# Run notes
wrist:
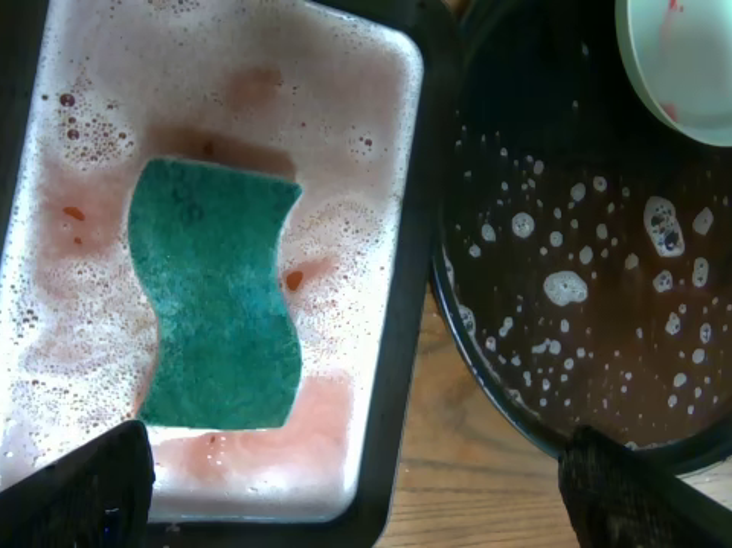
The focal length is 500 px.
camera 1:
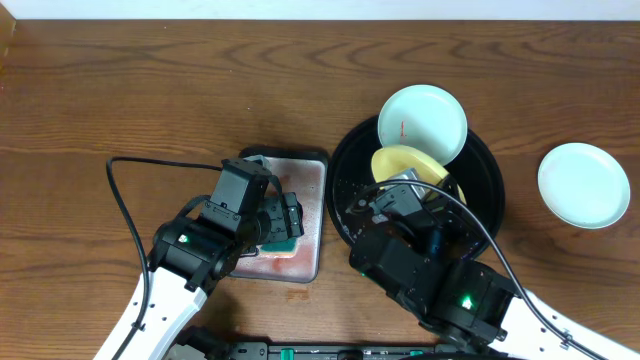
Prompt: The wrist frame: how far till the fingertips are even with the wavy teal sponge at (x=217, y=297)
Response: About 4.7 in.

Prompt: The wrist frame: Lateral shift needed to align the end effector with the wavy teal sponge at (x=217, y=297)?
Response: Left: 2.4 in.

